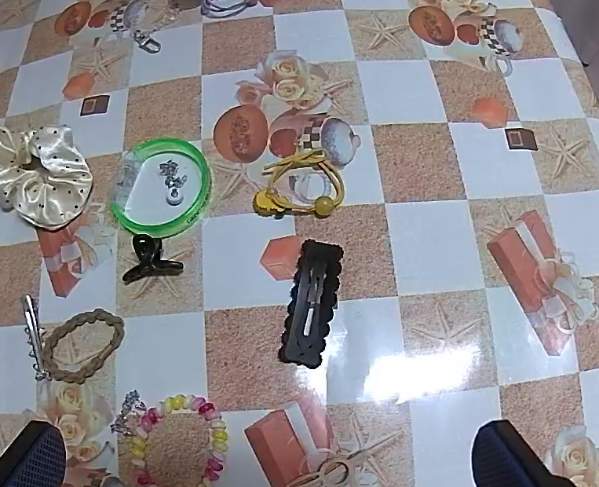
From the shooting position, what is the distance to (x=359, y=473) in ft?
0.897

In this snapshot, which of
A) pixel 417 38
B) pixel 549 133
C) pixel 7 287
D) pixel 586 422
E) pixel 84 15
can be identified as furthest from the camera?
pixel 84 15

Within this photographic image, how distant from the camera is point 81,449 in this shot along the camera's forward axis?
0.281 m

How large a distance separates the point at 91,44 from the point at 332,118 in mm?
245

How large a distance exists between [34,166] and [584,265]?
1.416ft

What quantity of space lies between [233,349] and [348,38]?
27.5 cm

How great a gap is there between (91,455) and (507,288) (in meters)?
0.306

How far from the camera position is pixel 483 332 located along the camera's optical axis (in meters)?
0.302

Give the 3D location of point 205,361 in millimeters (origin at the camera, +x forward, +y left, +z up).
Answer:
(301, 61, -76)

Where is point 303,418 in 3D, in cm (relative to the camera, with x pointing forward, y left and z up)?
(28.7, -0.3, -10.8)

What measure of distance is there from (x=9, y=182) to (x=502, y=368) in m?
0.388

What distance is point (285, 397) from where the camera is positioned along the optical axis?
292mm

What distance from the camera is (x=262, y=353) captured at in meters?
0.302

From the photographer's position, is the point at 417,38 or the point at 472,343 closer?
the point at 472,343

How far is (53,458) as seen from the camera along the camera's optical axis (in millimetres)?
95

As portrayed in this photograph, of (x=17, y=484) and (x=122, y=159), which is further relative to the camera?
(x=122, y=159)

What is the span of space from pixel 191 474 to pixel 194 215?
6.86 inches

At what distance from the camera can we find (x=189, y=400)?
0.944 feet

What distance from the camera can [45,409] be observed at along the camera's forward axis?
0.290 metres

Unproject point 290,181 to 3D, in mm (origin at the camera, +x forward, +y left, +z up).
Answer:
(344, 7, 45)

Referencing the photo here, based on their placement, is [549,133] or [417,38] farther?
[417,38]

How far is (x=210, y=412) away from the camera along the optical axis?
11.17 inches

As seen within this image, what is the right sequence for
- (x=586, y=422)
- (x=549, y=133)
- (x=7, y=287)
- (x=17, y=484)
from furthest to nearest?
(x=549, y=133) → (x=7, y=287) → (x=586, y=422) → (x=17, y=484)
